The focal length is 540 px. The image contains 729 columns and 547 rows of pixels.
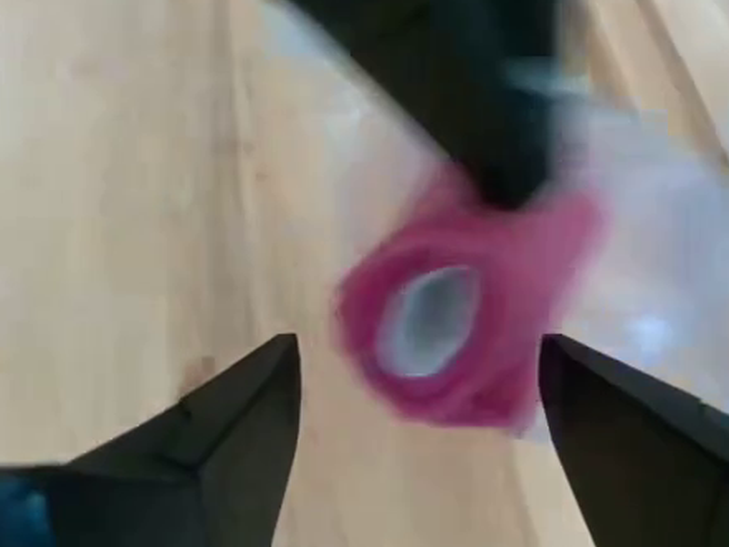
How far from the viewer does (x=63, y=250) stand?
24.1cm

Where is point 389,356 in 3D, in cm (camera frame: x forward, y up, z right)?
(10.9, -1.7, 0.5)

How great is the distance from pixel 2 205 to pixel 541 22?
256mm

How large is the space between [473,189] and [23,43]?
0.290 metres

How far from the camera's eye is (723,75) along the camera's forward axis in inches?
12.56

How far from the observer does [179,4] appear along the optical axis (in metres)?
0.299

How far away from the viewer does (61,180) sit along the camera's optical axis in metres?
0.253

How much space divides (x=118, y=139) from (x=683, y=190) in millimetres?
295

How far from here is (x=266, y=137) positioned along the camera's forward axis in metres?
0.273

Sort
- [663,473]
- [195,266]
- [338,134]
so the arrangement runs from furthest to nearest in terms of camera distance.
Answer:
[338,134], [195,266], [663,473]

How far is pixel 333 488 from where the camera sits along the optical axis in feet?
0.706

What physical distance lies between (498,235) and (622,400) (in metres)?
0.033

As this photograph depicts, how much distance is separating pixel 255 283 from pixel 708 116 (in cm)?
27.5

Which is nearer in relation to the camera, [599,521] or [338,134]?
[599,521]

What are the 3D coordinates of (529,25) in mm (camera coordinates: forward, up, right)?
(75, 35, 23)

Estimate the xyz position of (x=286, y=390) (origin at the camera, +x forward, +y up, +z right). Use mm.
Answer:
(88, -19, -13)

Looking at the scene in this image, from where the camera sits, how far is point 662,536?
0.227ft

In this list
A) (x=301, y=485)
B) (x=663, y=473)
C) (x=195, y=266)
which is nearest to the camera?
(x=663, y=473)

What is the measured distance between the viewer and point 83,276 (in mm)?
237

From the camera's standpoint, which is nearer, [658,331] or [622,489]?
[622,489]

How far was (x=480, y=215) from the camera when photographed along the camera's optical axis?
0.311ft

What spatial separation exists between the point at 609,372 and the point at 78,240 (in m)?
0.233

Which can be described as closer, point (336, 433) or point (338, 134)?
point (336, 433)
